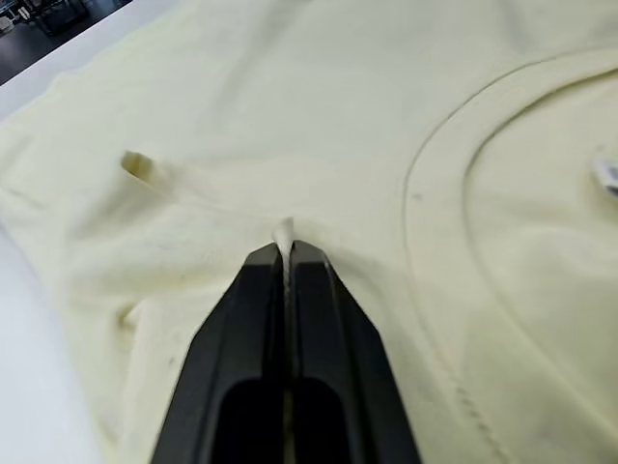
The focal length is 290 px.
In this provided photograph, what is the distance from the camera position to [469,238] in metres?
0.09

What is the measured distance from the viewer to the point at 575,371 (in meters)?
0.07

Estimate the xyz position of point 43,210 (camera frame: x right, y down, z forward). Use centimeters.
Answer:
(-14.5, -1.9, 16.1)

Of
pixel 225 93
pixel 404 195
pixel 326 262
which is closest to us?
pixel 326 262

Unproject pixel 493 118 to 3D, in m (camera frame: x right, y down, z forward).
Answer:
(0.071, -0.048, 0.112)

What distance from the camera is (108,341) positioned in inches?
3.87

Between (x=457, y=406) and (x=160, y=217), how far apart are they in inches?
4.92

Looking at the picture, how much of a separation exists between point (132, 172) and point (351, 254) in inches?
4.82

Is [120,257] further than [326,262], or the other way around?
[120,257]

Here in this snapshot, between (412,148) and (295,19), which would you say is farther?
(295,19)

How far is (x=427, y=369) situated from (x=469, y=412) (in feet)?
0.04

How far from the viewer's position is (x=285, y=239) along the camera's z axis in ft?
0.31

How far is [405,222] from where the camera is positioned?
9.7 centimetres

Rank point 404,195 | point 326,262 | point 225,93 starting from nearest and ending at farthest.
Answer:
point 326,262 → point 404,195 → point 225,93

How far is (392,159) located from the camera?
0.377ft

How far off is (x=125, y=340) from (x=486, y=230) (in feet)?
0.40

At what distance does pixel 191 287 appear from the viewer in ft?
0.33

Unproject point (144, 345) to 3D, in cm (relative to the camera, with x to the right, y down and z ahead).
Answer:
(-5.0, 3.1, 9.0)

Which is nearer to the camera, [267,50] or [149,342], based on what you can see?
[149,342]

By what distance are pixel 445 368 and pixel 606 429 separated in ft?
0.12

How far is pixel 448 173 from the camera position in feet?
0.34

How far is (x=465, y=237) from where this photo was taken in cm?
8.9
